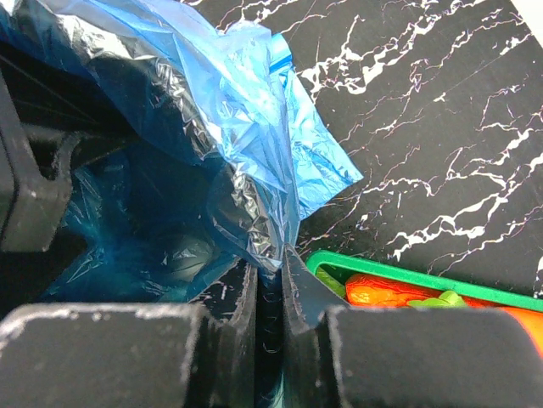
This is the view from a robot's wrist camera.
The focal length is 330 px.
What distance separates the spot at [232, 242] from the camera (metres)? Roughly 0.123 m.
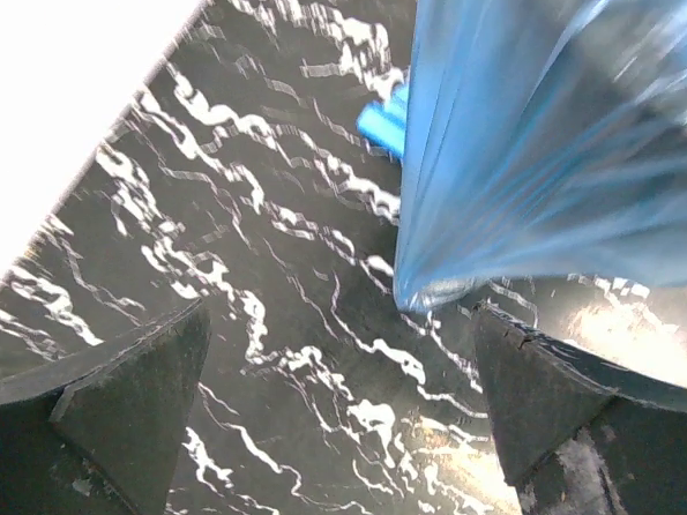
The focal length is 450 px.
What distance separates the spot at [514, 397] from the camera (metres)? Roughly 0.111 m.
